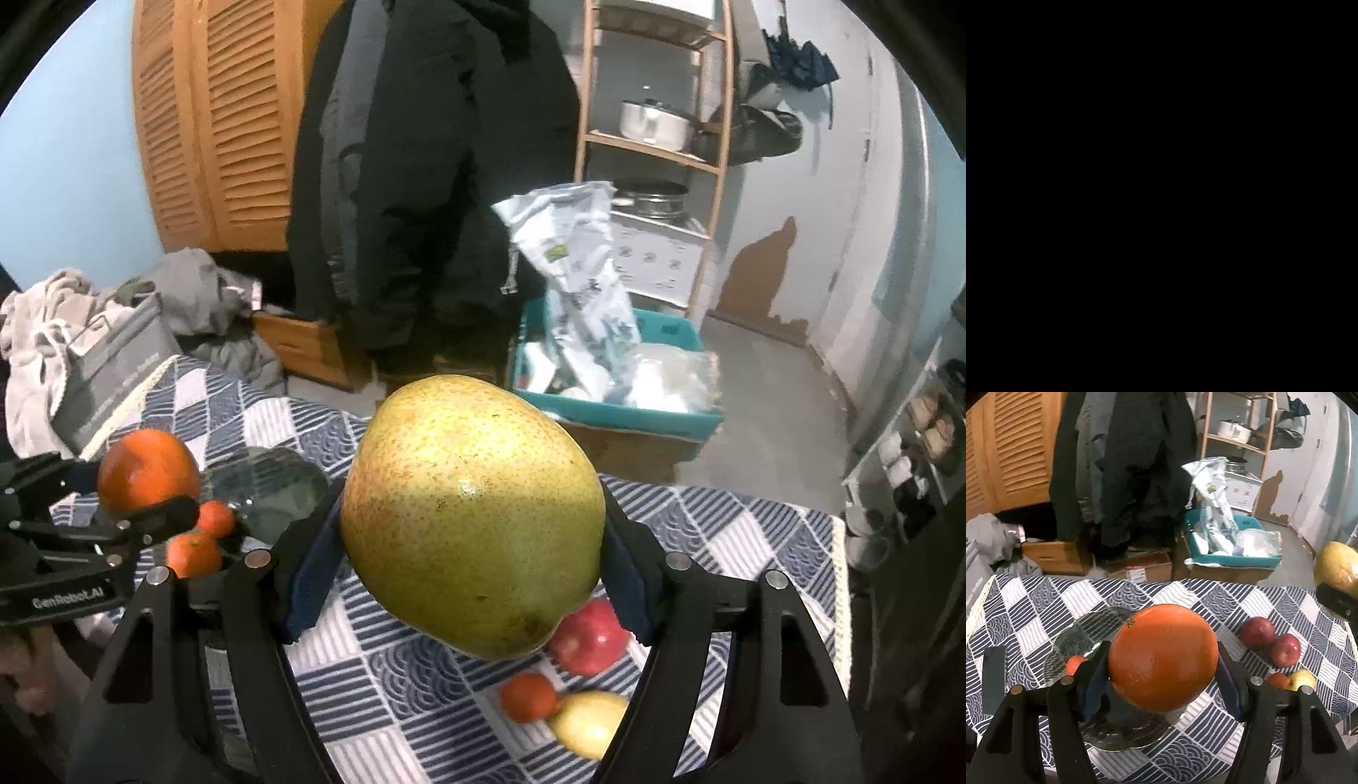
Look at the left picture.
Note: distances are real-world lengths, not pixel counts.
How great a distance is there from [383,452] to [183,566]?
36.1 cm

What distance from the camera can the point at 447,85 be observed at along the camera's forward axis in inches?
16.86

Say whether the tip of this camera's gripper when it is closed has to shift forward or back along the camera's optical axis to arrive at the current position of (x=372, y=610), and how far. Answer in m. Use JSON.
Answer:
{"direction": "forward", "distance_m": 0.156}

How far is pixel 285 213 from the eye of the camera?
0.691 meters

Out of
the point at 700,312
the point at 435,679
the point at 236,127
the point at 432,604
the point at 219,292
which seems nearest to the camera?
the point at 432,604

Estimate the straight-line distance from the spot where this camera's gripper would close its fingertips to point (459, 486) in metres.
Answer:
0.049

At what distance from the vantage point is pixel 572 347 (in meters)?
0.584

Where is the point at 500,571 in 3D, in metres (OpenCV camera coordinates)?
(0.007, 0.041, 0.077)

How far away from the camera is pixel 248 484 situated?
400 millimetres

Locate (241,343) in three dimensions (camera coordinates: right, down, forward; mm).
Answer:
(-635, -131, 908)

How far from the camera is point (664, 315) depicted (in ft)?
2.218

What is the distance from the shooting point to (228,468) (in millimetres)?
411

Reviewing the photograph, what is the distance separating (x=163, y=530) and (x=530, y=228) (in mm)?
525

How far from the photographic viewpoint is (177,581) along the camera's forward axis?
0.061 m

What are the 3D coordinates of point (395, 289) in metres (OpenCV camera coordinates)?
(-0.123, -0.170, 0.609)

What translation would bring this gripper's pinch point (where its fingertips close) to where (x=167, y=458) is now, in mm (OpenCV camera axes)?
(-150, -3, 10)

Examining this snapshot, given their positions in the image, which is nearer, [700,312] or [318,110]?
[318,110]

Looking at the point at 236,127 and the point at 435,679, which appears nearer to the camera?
the point at 435,679

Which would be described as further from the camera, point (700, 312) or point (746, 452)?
point (700, 312)

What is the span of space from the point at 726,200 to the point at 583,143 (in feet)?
1.732

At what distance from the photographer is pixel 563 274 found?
1.687 feet

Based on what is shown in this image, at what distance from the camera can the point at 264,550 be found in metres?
0.074

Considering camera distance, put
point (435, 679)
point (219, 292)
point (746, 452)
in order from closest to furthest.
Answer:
point (435, 679) < point (219, 292) < point (746, 452)

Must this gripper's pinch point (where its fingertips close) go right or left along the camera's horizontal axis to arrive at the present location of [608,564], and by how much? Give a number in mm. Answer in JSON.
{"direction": "right", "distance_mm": 36}

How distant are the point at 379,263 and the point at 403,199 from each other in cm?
11.6

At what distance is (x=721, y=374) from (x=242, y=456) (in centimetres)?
143.7

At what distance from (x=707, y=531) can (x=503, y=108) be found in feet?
2.163
